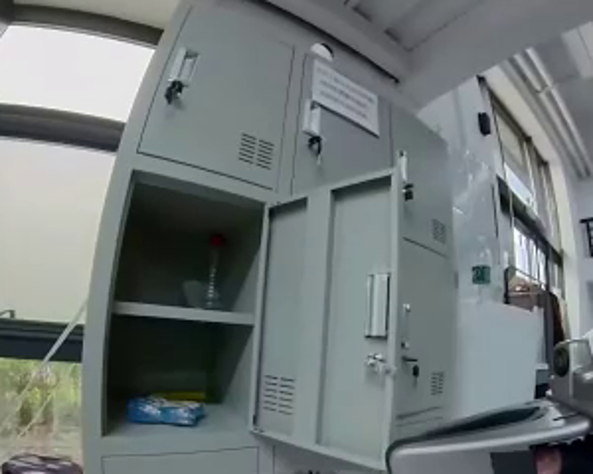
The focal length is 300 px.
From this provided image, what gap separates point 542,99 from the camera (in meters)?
4.14

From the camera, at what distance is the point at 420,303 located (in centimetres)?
74.1

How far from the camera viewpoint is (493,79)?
3810mm

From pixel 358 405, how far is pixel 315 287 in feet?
0.61

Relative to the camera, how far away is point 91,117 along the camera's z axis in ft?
3.70

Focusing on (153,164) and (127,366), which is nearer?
(153,164)

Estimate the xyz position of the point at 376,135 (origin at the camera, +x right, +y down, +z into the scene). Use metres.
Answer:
(0.212, -0.282, 0.817)

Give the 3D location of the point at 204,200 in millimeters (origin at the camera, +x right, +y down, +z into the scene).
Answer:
(-171, -73, 567)

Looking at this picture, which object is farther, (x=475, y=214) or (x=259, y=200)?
(x=475, y=214)

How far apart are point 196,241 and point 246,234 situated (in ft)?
0.67

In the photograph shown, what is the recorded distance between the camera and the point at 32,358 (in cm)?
78.8

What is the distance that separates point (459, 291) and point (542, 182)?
571.0cm

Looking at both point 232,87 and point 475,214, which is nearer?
point 232,87

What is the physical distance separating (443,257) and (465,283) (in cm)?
17.0

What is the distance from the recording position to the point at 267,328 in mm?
497

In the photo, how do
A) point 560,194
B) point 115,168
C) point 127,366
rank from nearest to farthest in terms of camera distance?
point 115,168 < point 127,366 < point 560,194

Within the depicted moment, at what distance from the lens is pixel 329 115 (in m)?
0.74

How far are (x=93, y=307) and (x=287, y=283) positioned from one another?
30.5 centimetres

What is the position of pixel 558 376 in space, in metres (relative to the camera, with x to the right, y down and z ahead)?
(0.155, 0.071, 0.127)

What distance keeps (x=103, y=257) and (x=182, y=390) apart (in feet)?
1.72

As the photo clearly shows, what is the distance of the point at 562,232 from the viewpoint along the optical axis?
4674mm

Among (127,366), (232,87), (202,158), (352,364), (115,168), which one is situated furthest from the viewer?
(127,366)

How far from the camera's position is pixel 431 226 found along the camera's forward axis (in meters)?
0.86
